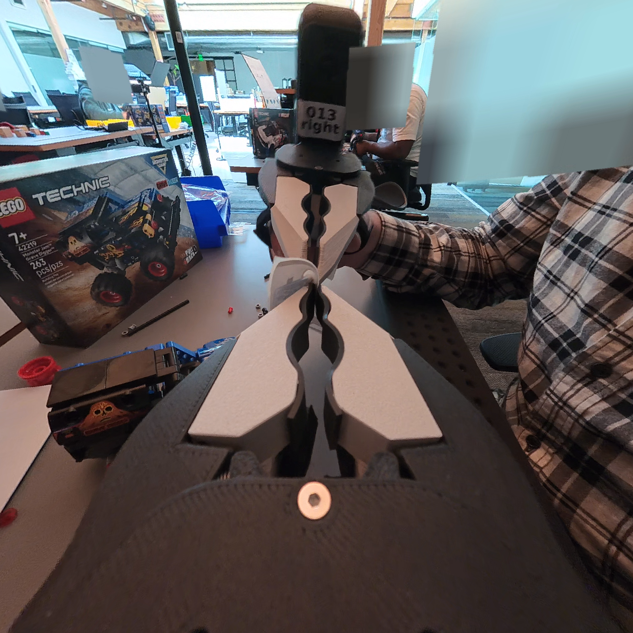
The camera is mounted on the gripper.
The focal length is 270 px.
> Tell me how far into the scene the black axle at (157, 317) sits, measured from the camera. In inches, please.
15.2 in
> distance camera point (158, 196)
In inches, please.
16.0 in
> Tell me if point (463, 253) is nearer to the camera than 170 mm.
No
